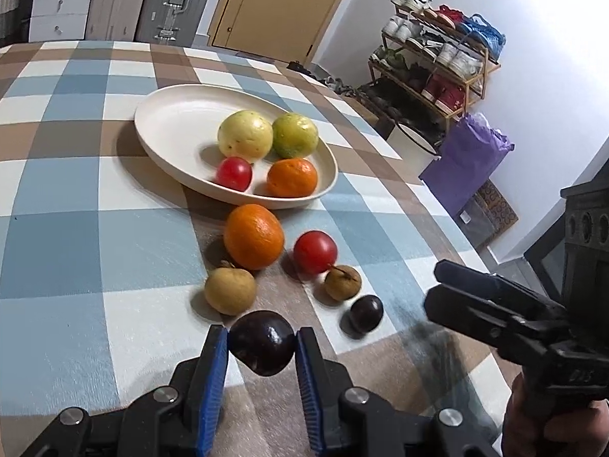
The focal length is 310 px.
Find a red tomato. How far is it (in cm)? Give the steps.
Pixel: (315, 250)
Edge pixels: (292, 262), (335, 243)
Size in the image = √((335 − 292)² + (262 − 243)²) = 47 px
True size ≈ 3.8 cm
Depth = focal length × true size ÷ size in the image = 310 × 3.8 ÷ 47 = 25.1 cm
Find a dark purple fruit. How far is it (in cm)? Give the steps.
Pixel: (262, 355)
Edge pixels: (237, 319), (289, 361)
Size in the image = √((289 − 237)² + (361 − 319)²) = 67 px
True size ≈ 2.8 cm
Depth = focal length × true size ÷ size in the image = 310 × 2.8 ÷ 67 = 13.0 cm
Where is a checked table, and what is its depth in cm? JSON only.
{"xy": [15, 250], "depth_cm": 17.1}
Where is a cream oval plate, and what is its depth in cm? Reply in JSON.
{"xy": [167, 138], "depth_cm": 30.2}
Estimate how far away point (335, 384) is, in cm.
8.4
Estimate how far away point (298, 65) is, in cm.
246.3
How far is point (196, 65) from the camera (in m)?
0.498
